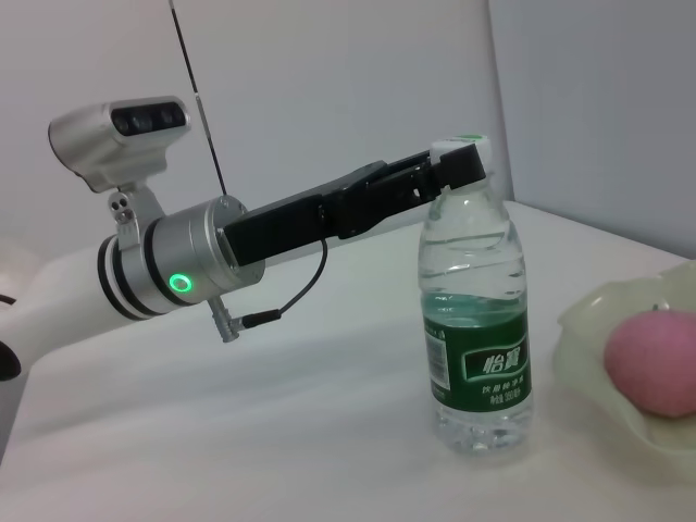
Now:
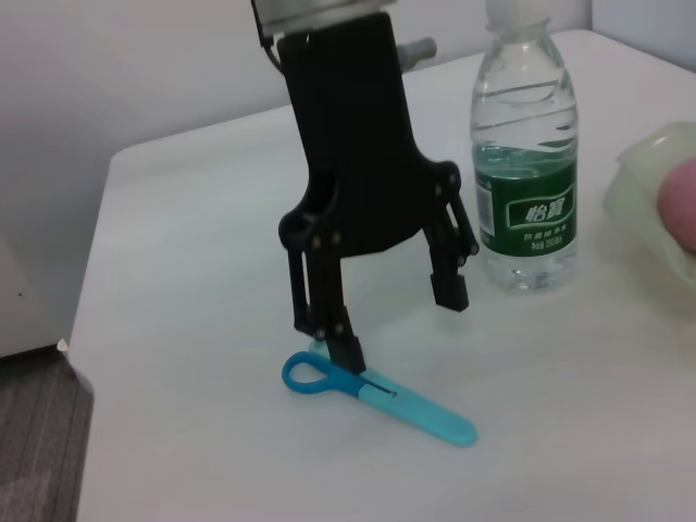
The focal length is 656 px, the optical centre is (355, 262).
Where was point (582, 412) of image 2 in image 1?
out of view
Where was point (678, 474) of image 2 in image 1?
out of view
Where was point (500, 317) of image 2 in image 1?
[460, 480]
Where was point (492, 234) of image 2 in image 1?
[447, 388]
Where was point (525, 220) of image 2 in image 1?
[483, 371]
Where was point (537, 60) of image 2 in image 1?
[483, 212]
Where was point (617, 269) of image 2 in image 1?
[577, 425]
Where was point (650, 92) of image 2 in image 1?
[587, 251]
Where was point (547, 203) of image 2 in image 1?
[504, 353]
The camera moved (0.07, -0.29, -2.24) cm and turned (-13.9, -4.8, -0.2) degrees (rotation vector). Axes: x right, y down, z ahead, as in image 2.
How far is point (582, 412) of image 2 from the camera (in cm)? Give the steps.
In image 1: out of view, so can't triangulate
Depth ~ 32.9 cm
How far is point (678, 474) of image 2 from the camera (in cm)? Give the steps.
In image 1: out of view, so can't triangulate
Depth ~ 29.1 cm
